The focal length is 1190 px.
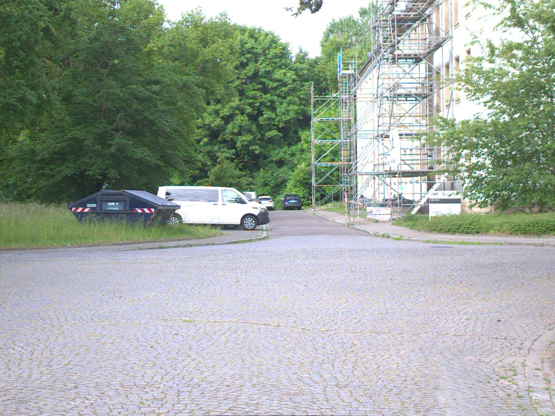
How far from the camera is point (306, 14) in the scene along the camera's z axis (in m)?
18.0

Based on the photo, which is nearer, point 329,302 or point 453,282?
point 329,302

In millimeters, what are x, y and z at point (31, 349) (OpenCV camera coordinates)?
(-2417, 1382, 11649)

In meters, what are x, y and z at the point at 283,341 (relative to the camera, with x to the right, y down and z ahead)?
(0.07, 1.34, 12.01)

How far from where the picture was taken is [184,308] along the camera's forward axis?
1553 cm

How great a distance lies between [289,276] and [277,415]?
1262cm

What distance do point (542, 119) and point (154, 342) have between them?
29.9m

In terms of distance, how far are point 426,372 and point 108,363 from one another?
2886mm

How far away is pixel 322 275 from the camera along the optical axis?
21.1 m

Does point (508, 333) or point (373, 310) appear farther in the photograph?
point (373, 310)

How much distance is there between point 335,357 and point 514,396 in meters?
2.17

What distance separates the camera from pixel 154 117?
2867 inches

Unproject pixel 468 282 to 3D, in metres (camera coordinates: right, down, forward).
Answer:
(3.19, 1.23, 19.88)

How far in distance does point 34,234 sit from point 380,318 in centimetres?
2342

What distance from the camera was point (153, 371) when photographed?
33.7ft

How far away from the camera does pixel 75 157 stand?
70.7 metres

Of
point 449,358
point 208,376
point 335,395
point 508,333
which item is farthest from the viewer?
point 508,333

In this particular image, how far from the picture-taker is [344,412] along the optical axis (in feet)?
27.4

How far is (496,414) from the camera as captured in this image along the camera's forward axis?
8369 mm

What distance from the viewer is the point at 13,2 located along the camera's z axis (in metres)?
53.9

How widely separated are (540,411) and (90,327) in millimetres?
6382

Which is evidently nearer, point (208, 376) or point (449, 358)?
point (208, 376)

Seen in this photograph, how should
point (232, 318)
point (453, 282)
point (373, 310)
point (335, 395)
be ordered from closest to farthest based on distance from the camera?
point (335, 395) < point (232, 318) < point (373, 310) < point (453, 282)
